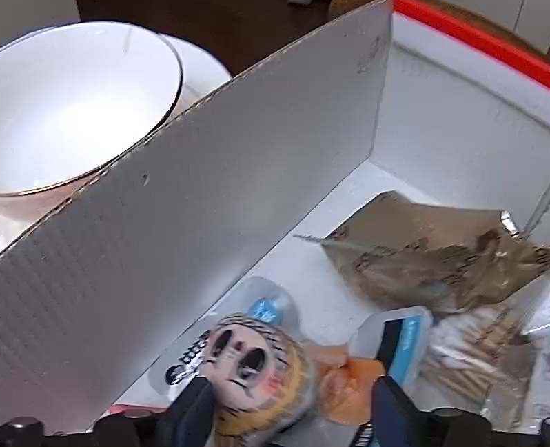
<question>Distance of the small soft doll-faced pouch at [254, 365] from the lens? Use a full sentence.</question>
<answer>The camera depth at the small soft doll-faced pouch at [254, 365] is 15.6 cm.</answer>
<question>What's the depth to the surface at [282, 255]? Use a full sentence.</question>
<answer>In camera coordinates, the surface at [282, 255] has a depth of 25.5 cm.</answer>
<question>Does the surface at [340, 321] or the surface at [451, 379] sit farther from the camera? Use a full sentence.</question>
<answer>Seen from the camera, of the surface at [340, 321] and the surface at [451, 379] the further one is the surface at [340, 321].</answer>
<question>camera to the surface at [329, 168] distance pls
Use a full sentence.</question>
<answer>From the lens, the surface at [329, 168] is about 26.4 cm away.</answer>
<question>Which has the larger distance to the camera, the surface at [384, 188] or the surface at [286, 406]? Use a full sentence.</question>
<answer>Depth comparison of the surface at [384, 188] and the surface at [286, 406]: the farther is the surface at [384, 188].</answer>
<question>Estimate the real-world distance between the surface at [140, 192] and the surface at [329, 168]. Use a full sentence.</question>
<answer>A straight line from the surface at [140, 192] to the surface at [329, 168] would be 12.6 cm long.</answer>
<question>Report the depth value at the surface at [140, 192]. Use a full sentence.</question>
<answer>The surface at [140, 192] lies at roughly 16.0 cm from the camera.</answer>
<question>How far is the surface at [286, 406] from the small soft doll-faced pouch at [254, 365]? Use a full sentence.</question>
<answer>The straight-line distance between the surface at [286, 406] and the small soft doll-faced pouch at [254, 365] is 1.6 cm.</answer>
